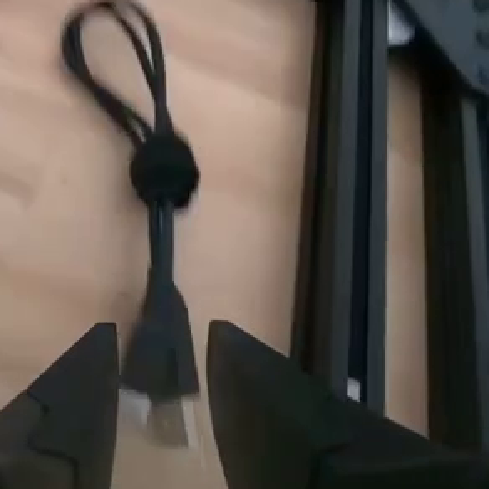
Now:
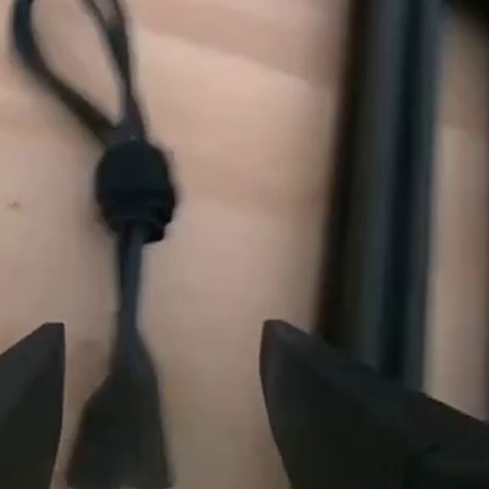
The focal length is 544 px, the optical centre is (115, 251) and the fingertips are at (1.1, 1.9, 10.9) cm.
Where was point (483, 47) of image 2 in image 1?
[414, 95]
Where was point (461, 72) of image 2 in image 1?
[400, 112]
